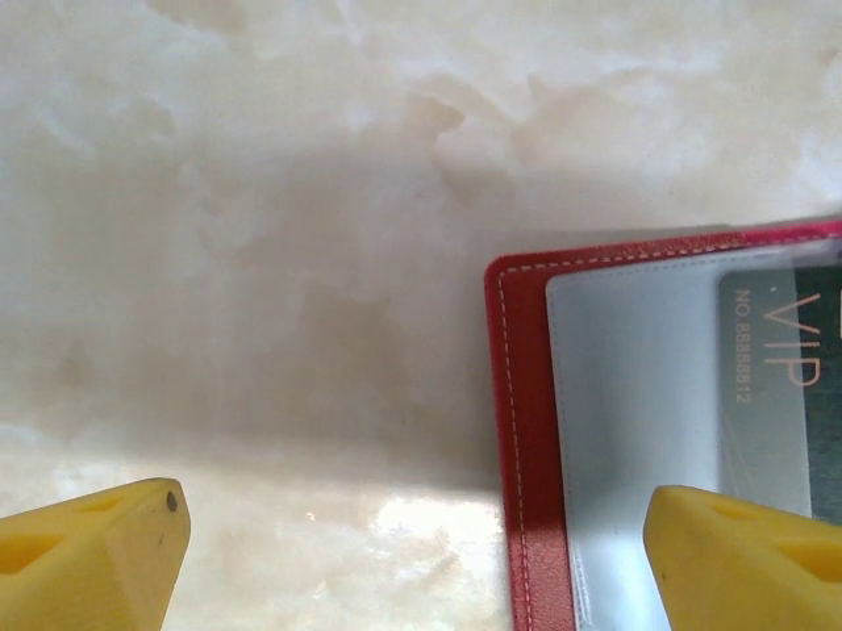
### If the camera pans right, will the black VIP-lettered card at pixel [779, 314] drift toward the middle of the frame?
Yes.

### To push the black VIP-lettered card at pixel [779, 314] off the farther of the photo's left and right edges, which side of it do I poke, left or right?
Right.

